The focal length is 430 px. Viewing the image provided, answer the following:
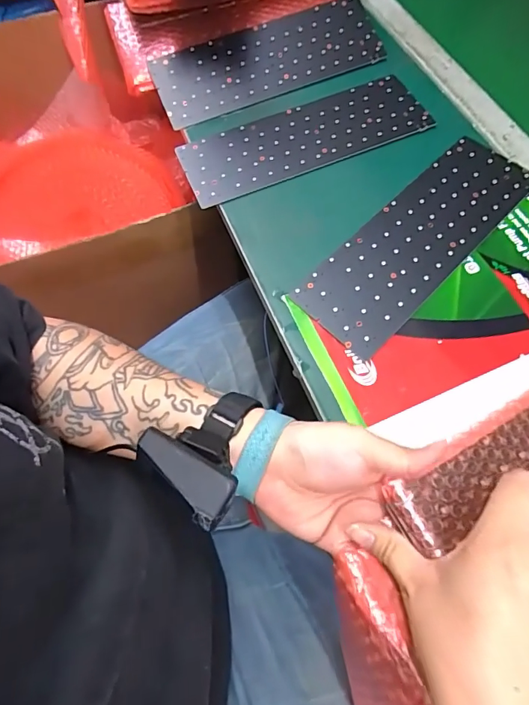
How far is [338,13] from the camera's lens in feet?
1.68

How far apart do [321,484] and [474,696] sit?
0.12m

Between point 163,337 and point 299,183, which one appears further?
point 163,337

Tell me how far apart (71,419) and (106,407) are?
3.2 centimetres

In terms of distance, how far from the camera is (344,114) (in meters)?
0.48

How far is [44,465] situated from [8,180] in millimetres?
812

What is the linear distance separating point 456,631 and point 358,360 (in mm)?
200

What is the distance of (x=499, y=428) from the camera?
32.1cm

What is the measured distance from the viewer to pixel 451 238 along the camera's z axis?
0.42m

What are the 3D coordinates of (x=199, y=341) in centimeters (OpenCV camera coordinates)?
(-8.5, -1.8, 55.6)

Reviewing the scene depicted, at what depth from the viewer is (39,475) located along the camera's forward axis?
24.0cm

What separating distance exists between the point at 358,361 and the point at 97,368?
8.53 inches

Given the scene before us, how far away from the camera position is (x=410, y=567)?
278mm

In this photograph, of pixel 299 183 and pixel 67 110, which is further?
pixel 67 110

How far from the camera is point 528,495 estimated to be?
25.9 cm

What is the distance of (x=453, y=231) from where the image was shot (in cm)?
42.3

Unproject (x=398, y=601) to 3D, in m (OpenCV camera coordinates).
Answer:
(0.080, 0.148, 0.283)

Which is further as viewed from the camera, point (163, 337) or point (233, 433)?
point (163, 337)

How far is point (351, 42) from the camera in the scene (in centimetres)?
51.1

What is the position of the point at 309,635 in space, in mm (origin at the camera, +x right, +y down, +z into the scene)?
(40, 260, 438)

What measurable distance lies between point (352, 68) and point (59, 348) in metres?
0.48

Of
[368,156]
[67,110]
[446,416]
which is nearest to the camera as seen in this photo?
[446,416]

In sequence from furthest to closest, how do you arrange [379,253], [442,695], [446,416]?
[379,253] → [446,416] → [442,695]
